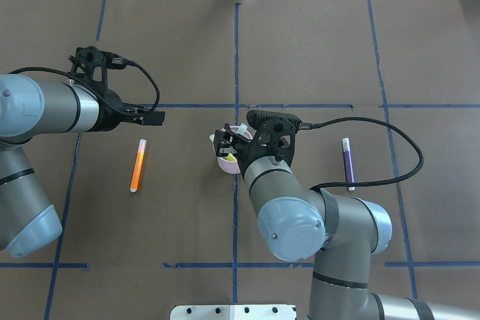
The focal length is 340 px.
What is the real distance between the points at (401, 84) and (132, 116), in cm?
72.3
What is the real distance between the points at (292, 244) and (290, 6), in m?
0.821
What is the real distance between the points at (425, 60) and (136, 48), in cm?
82.3
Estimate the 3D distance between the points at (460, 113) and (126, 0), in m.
1.004
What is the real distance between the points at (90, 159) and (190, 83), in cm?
32.3
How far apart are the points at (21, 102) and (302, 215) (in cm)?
36.2
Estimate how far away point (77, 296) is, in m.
0.732
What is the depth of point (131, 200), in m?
0.806
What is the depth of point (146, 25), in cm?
98.8
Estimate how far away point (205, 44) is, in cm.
97.0
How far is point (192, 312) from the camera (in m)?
0.708
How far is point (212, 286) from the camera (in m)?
0.741
